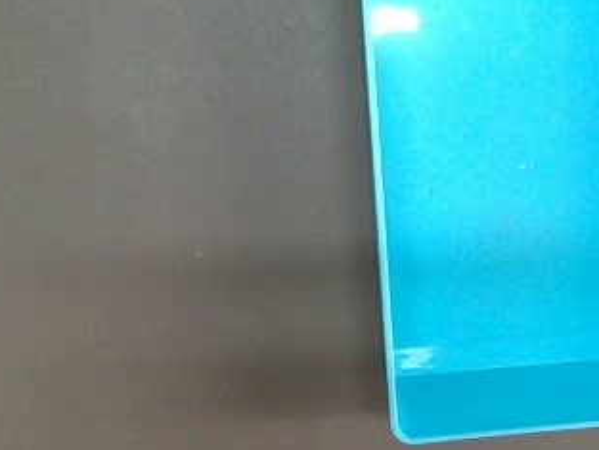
Measured from the camera, the farther of point (370, 37) and point (50, 311) is point (50, 311).
The z-distance from the camera to point (125, 360) is 55.5cm.
The z-distance from the camera to point (362, 445) is 56.5cm.
The distance between the lens and point (79, 73) is 52.9cm.
The distance from the camera to point (481, 169) is 53.9cm.
Measured from the camera, point (462, 167) is 53.9cm away.
